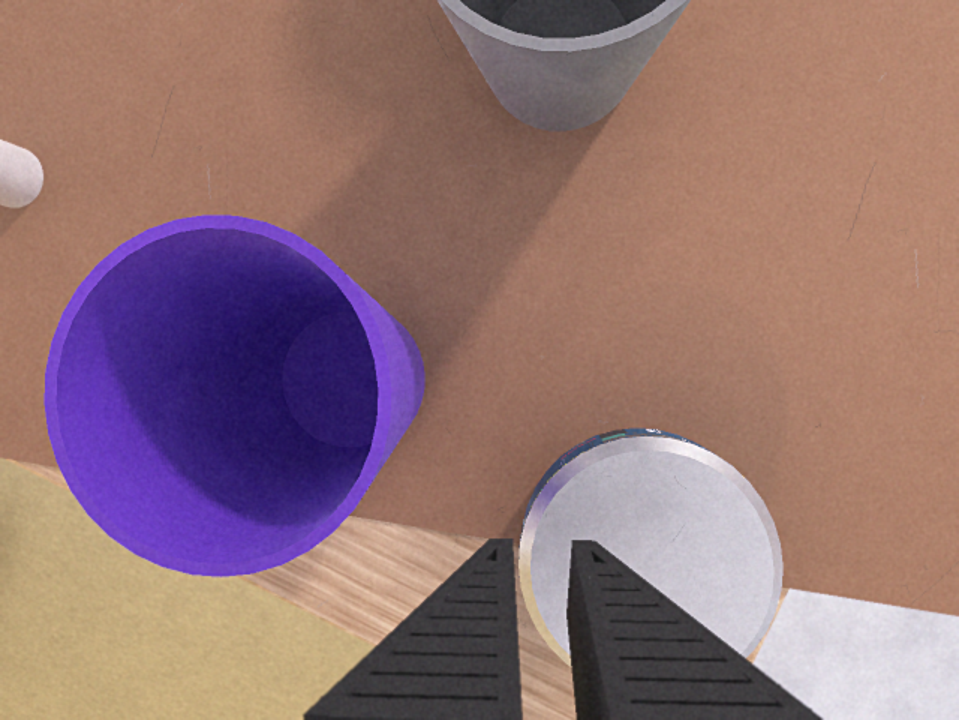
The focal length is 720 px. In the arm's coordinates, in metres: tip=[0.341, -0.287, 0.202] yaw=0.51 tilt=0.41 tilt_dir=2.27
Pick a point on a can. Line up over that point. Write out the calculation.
Can: at (657, 531)
Spot straight below the gripper: (545, 463)
Offset right in the picture ≈ 0.036 m
Offset up in the picture ≈ -0.016 m
Picture right, in the arm's axes = (cos(yaw), sin(yaw)) = (cos(0.51), sin(0.51)) = (0.873, 0.488)
Picture up, in the arm's axes = (-sin(yaw), cos(yaw)) = (-0.488, 0.873)
Move = offset right × picture right + offset up × picture up = 0.036 × (0.873, 0.488) + (-0.016) × (-0.488, 0.873) = (0.039, 0.004) m
Goal = tip + move = (0.341, -0.287) + (0.039, 0.004) = (0.380, -0.283) m
Distance to move = √(0.039² + 0.004²) = 0.039 m
Lined up before the move (within 0.02 m)? 0.039 ≥ 0.02, so no
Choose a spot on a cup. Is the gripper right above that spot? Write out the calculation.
Cup: at (225, 395)
Spot straight below the gripper: (545, 463)
Offset right in the picture ≈ -0.105 m
Offset up in the picture ≈ 0.025 m
Picture right, in the arm's axes = (cos(yaw), sin(yaw)) = (cos(0.51), sin(0.51)) = (0.873, 0.488)
Picture up, in the arm's axes = (-sin(yaw), cos(yaw)) = (-0.488, 0.873)
Move = offset right × picture right + offset up × picture up = -0.105 × (0.873, 0.488) + 0.025 × (-0.488, 0.873) = (-0.104, -0.029) m
Goal = tip + move = (0.341, -0.287) + (-0.104, -0.029) = (0.237, -0.316) m
Distance to move = √((-0.104)² + (-0.029)²) = 0.108 m
Lined up (within 0.02 m)? 0.108 ≥ 0.02, so no
